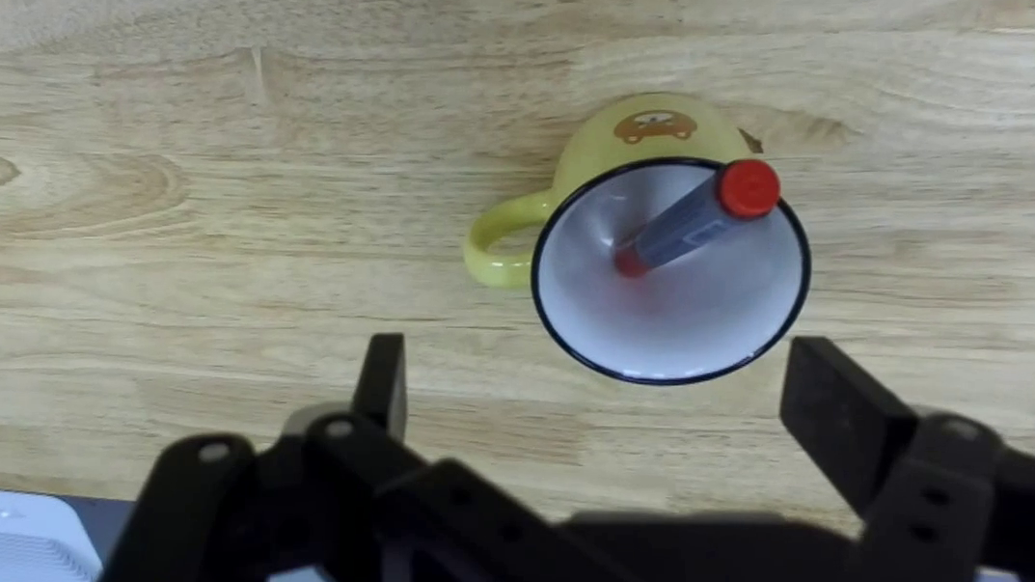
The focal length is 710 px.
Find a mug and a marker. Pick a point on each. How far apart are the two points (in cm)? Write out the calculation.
Mug: at (662, 124), depth: about 26.5 cm
Marker: at (735, 199), depth: about 20.9 cm
Difference across the image: about 3.5 cm
Depth difference = 26.5 - 20.9 = 5.6 cm
Straight-line distance = sqrt(difference across the image^2 + depth difference^2) = sqrt(3.5^2 + 5.6^2) = 6.6 cm
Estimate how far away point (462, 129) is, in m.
0.331
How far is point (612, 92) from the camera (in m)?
0.311
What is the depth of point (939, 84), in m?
0.287
